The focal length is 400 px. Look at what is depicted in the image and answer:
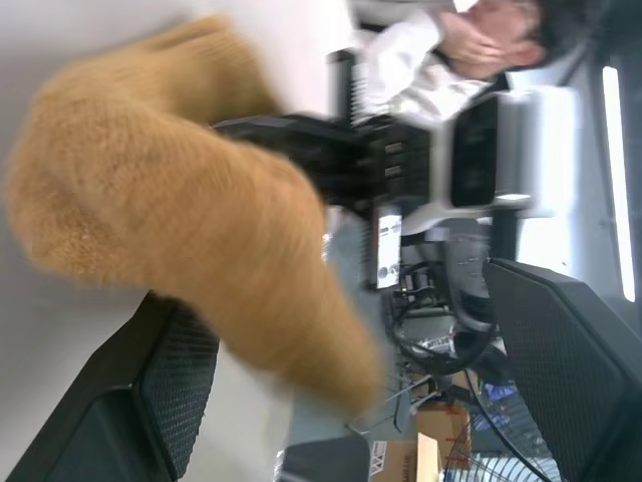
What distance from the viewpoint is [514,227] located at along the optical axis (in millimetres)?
139

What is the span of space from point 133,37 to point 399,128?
0.102 m

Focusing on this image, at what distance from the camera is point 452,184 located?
0.526ft

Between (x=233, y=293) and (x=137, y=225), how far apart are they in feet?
0.058

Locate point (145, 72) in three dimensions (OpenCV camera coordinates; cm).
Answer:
(-4.2, -4.2, 9.5)

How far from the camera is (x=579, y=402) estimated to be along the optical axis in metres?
0.063

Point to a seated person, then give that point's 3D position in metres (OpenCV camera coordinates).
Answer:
[451,46], at (0.294, -0.444, 0.883)

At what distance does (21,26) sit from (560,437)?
13.4cm

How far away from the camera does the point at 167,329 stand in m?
0.064

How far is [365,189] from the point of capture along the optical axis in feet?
0.555

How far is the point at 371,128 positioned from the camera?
164mm

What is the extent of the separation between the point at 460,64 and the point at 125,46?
0.941 m

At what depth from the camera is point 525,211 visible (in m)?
0.132

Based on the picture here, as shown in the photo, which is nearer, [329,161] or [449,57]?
[329,161]

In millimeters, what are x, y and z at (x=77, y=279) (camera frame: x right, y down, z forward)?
(-43, 6, 69)

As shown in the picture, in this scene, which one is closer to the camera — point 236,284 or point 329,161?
point 236,284

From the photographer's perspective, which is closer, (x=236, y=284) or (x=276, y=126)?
(x=236, y=284)

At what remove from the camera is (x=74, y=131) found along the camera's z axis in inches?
2.38
